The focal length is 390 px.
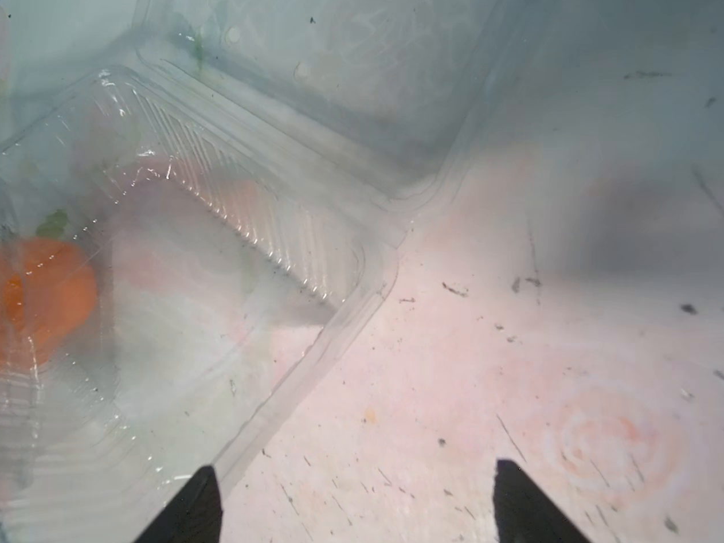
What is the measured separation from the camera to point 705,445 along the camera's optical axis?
0.125m

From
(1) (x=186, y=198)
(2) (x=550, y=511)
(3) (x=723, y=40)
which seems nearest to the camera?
(2) (x=550, y=511)

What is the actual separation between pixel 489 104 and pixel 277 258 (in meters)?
0.114

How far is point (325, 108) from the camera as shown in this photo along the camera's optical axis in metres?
0.169

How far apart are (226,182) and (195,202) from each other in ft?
0.086

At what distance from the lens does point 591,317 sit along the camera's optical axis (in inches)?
5.27

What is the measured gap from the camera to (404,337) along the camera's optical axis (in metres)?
0.166

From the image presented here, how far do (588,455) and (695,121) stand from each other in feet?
0.345

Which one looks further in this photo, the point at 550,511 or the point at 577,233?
the point at 577,233

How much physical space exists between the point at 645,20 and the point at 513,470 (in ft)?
0.413

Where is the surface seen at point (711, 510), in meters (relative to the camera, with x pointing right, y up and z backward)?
(0.108, -0.069, -0.127)

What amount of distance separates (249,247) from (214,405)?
0.094 metres

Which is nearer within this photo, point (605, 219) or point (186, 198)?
point (605, 219)

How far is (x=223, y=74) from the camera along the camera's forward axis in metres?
0.193

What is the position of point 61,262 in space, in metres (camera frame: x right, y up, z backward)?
(-0.204, 0.006, -0.253)

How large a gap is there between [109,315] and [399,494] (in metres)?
0.214

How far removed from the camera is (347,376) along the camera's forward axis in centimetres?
18.2

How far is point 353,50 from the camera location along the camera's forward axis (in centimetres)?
16.0

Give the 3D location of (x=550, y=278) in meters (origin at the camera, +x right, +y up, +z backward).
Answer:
(0.065, -0.002, -0.138)

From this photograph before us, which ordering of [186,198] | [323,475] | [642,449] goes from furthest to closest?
[186,198] > [323,475] > [642,449]

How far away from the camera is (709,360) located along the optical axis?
0.122m

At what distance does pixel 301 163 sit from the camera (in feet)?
0.585
